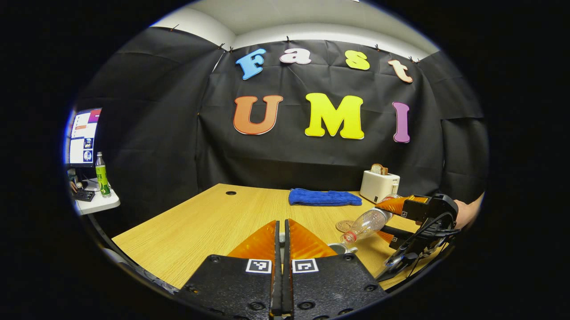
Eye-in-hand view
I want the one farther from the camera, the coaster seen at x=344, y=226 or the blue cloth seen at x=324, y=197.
blue cloth

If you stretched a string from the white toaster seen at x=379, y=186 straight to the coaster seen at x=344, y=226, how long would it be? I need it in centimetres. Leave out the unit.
30.5

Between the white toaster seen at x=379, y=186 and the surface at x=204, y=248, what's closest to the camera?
surface at x=204, y=248

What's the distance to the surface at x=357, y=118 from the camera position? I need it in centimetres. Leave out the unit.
68.8

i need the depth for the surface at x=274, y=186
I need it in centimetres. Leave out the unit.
77.6

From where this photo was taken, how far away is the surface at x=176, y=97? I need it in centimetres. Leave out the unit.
57.8

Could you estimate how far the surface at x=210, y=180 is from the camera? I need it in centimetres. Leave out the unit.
81.9

